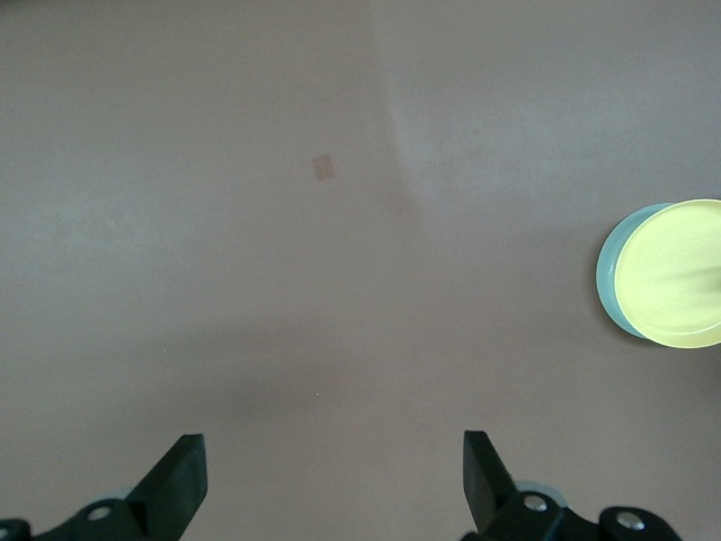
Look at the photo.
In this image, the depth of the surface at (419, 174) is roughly 0.563 m.
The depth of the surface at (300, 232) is 0.575 m.
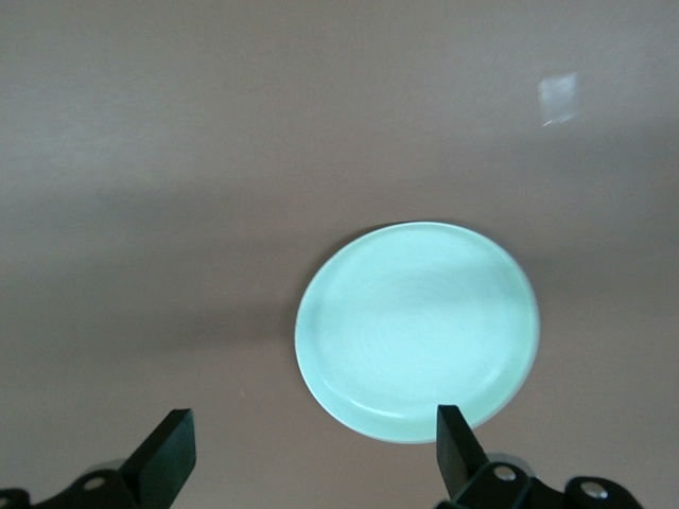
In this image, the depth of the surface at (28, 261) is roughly 0.307 m.
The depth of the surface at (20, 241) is 0.302 m.
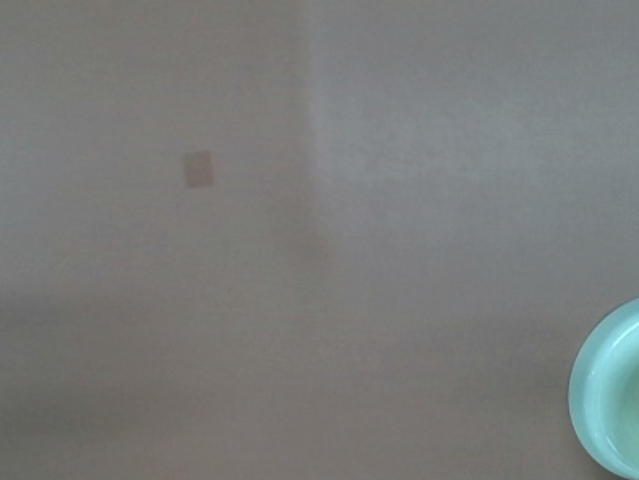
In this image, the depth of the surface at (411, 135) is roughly 0.561 m.
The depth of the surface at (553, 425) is 0.591 m.
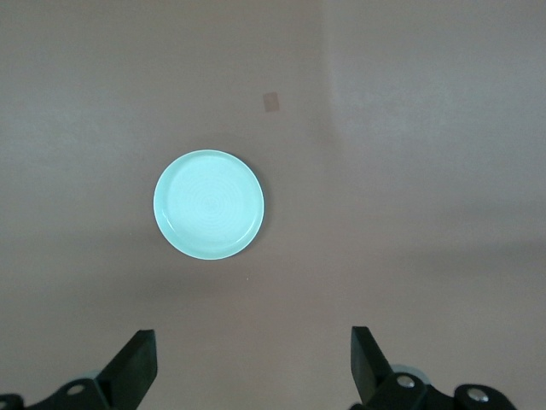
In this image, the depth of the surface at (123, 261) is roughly 0.580 m.
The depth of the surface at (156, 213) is 0.557 m.
